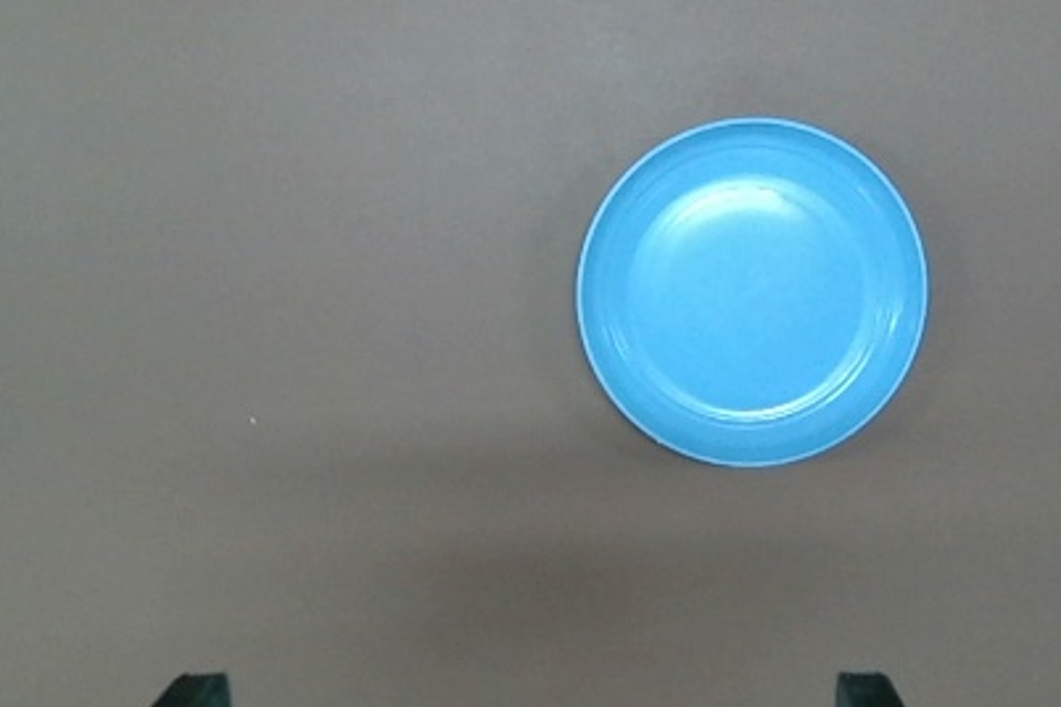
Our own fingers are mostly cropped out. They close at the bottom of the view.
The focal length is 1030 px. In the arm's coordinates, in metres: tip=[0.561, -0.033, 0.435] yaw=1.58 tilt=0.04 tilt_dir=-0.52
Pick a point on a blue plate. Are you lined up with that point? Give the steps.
Blue plate: at (756, 270)
Where the gripper would land: (598, 331)
Error right in the image ≈ 0.091 m
Error up in the image ≈ 0.031 m
Image right, in the arm's axes = (cos(yaw), sin(yaw)) = (cos(1.58), sin(1.58)) = (-0.009, 1.000)
Image up, in the arm's axes = (-sin(yaw), cos(yaw)) = (-1.000, -0.009)
Move = error right × image right + error up × image up = 0.091 × (-0.009, 1.000) + 0.031 × (-1.000, -0.009) = (-0.032, 0.091) m
Goal = tip + move = (0.561, -0.033) + (-0.032, 0.091) = (0.529, 0.058) m
Length of the move = √((-0.032)² + 0.091²) = 0.096 m
Lined up (within 0.02 m)? 0.096 ≥ 0.02, so no
